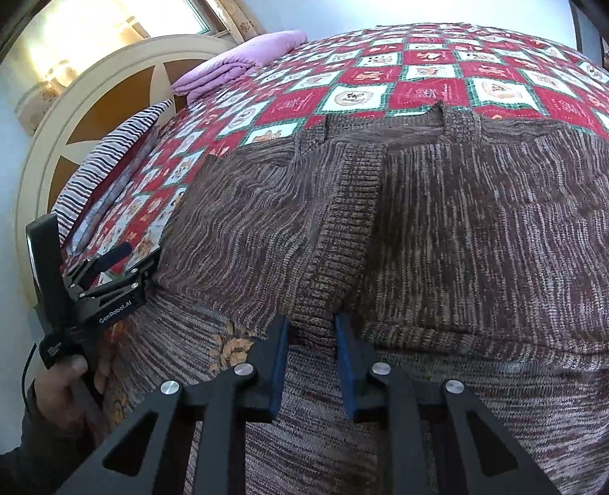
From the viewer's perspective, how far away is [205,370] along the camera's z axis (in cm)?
13.2

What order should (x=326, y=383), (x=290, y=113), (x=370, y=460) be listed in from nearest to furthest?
1. (x=370, y=460)
2. (x=326, y=383)
3. (x=290, y=113)

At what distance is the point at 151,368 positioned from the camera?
0.149m

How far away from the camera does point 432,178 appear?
0.139m

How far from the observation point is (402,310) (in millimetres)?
106

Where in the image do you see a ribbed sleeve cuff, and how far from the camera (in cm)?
(339, 264), 12.7 cm

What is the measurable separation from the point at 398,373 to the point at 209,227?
18.4 centimetres

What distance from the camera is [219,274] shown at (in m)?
0.170

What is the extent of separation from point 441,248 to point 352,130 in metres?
0.163

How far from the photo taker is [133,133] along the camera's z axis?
0.572 m

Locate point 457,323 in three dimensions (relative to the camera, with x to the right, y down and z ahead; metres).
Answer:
(0.067, 0.032, 0.089)

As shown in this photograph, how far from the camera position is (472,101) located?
17.8 centimetres

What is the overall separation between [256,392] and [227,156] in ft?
0.901

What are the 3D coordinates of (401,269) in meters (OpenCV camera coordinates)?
(0.049, 0.011, 0.117)

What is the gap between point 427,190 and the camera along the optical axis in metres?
0.136

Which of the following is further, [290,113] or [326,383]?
[290,113]

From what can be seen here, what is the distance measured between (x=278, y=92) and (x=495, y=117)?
35.7cm

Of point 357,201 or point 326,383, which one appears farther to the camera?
point 357,201
